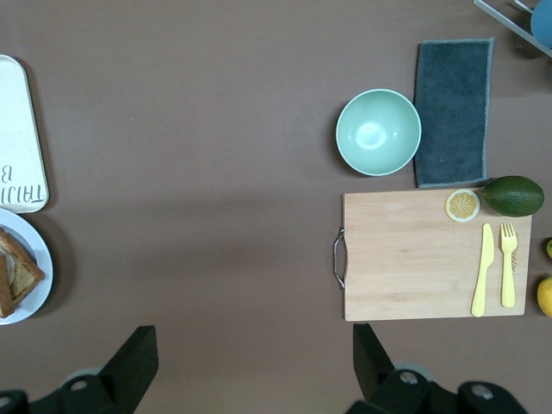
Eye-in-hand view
1. Not the pixel distance, the real one: how far is pixel [416, 347] from pixel [134, 53] (cm)? Just the number.
72.6
2. please estimate depth for pixel [483, 275]
I need it in cm. Just the number.
59.4
3. distance from pixel [130, 103] to pixel [335, 392] (cm)? Just the number.
65.4
4. How far does pixel [134, 53] lie from the point of view of this shot (cm)? Just the number.
55.4
5. Pixel [335, 392] — depth (cm)? Just the number.
64.6
6. need distance pixel [264, 13] to pixel [483, 275]
I need it in cm. Just the number.
59.0
